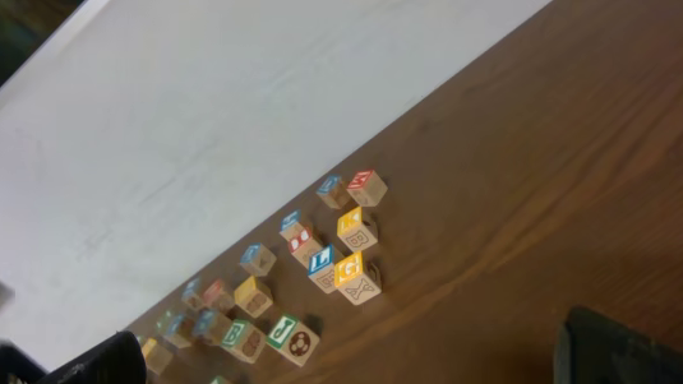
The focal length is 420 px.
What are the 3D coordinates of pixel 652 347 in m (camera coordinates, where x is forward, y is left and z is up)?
(0.071, -0.054, -0.027)

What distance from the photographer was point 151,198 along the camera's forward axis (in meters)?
0.62

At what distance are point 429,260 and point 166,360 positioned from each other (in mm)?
371

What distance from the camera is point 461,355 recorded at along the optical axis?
0.874ft

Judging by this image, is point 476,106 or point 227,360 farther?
point 476,106

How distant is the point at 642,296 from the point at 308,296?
287 millimetres

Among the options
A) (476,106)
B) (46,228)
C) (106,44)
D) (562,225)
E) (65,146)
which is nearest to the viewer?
(562,225)

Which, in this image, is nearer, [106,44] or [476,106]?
[476,106]

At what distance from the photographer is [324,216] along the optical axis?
0.53 m

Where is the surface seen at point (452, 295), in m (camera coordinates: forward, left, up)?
(0.306, -0.083, -0.077)

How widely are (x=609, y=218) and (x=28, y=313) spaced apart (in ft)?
2.76

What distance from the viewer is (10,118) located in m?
0.55

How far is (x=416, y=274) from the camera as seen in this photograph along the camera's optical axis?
13.66 inches

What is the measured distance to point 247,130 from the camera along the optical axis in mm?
586

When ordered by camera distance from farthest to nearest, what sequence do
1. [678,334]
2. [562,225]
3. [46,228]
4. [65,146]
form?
[46,228] → [65,146] → [562,225] → [678,334]

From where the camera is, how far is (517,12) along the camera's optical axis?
550 mm

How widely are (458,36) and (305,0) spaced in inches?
8.14

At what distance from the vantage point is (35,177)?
1.917ft

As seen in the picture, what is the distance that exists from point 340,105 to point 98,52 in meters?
0.32

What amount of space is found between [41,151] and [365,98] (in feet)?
1.50

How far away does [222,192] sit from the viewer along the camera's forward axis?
0.62 metres

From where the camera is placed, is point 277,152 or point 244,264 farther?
point 277,152

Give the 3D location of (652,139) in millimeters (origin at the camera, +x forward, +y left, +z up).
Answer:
(294, -221, 37)
